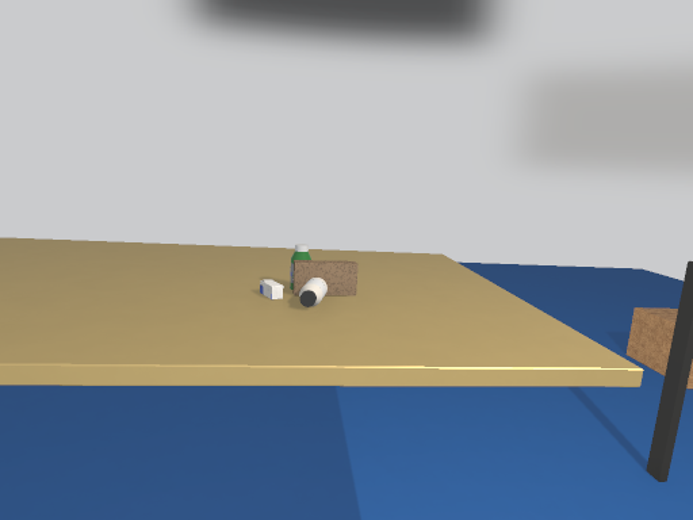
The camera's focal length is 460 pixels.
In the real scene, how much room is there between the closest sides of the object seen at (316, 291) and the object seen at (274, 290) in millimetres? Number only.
42
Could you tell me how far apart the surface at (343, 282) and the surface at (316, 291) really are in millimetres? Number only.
118
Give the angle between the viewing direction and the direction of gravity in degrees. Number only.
79
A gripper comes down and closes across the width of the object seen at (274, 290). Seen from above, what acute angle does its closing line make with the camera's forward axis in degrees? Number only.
56
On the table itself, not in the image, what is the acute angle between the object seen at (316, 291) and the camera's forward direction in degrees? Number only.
7
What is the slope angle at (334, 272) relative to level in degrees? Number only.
90
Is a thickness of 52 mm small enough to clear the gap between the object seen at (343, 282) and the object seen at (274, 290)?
no
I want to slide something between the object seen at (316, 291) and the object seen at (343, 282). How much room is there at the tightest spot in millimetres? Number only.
12
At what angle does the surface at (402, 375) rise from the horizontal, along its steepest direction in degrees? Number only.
89
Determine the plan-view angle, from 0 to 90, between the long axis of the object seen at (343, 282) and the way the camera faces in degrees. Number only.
78
